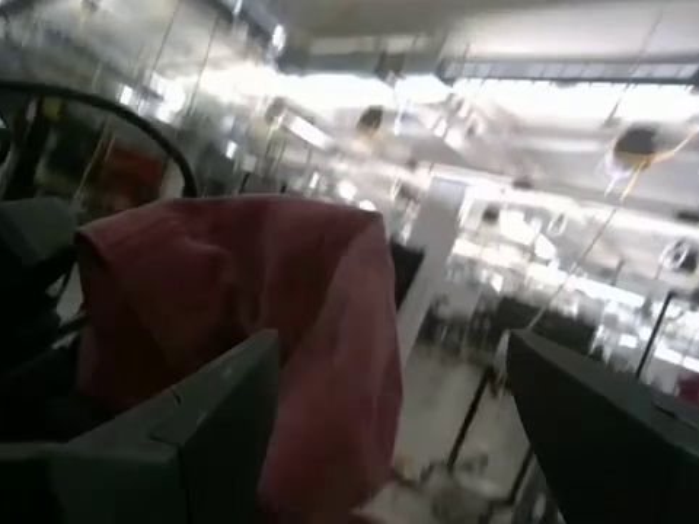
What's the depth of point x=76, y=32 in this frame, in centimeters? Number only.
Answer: 364.7
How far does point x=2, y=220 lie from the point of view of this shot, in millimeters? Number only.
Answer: 211
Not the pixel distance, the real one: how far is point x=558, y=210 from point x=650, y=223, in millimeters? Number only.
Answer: 675
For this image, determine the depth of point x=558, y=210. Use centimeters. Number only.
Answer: 394.1
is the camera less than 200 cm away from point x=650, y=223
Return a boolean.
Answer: false
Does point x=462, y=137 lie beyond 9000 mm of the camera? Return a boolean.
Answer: false
